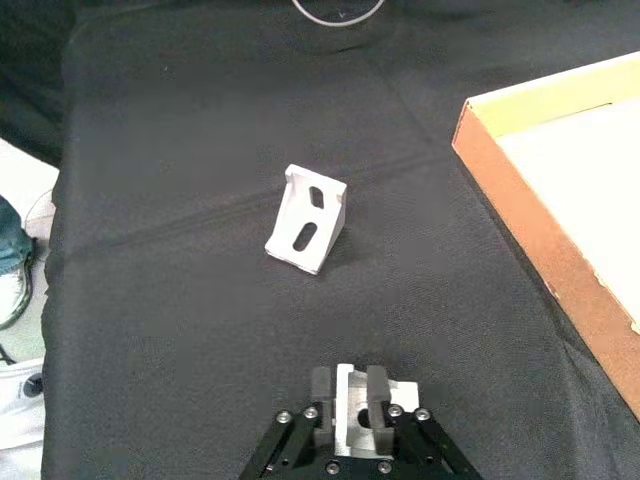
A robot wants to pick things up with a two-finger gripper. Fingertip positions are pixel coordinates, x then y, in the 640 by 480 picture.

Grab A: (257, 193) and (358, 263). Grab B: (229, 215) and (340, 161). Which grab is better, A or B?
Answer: A

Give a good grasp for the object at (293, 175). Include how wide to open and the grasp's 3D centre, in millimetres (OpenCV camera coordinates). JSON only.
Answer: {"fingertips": [[272, 209], [352, 235]], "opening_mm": 52, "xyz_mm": [-5, -11, 237]}

